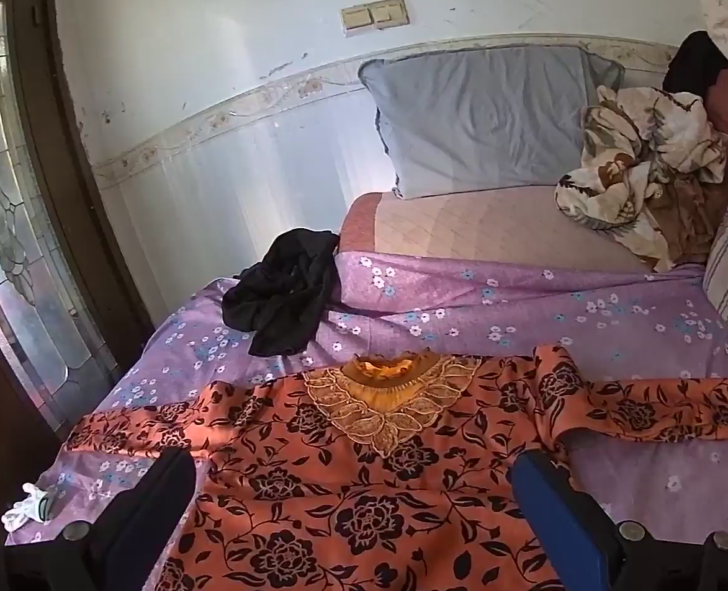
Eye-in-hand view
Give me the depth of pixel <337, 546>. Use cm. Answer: It's roughly 34.1 centimeters from the lens.
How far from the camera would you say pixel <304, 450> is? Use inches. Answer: Somewhere near 19.6 inches.
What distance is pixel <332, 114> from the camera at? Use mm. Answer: That's 990 millimeters.
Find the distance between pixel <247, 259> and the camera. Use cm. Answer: Its depth is about 124.5 centimeters.
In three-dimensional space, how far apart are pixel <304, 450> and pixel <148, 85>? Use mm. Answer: It comes to 1250 millimeters.
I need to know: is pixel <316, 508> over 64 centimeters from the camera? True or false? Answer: false
